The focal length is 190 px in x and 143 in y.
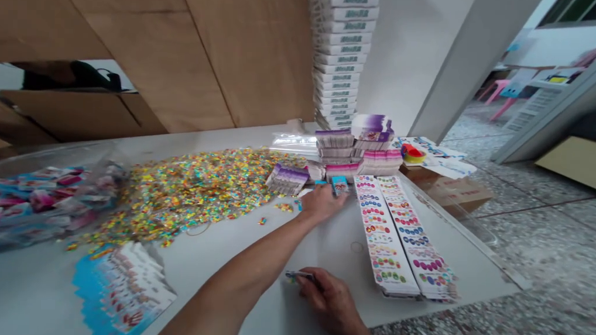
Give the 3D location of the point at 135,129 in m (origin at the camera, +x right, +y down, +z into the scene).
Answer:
(-0.900, -0.273, 1.123)

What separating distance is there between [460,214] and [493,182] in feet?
3.937

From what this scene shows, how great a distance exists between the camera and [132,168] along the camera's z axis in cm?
77.4

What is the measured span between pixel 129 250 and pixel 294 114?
1.043 meters

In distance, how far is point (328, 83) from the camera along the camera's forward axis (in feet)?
2.404

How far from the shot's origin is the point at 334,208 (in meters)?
0.426

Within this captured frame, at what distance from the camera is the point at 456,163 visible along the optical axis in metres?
0.940

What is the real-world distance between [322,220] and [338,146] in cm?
34.6

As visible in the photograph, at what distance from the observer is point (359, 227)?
461mm

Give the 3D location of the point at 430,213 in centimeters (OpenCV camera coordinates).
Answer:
(37.4, 17.1, 49.2)

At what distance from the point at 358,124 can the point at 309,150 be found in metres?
0.295

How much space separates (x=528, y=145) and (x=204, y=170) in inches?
99.58

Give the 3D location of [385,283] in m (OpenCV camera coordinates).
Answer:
(0.151, 0.264, 0.282)

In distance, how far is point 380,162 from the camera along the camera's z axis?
0.550 metres

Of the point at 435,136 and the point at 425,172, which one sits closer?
the point at 425,172

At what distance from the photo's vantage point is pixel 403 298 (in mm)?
281

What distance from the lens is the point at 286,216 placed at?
49.6cm

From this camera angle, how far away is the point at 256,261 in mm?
252

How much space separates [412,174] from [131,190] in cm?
116.2
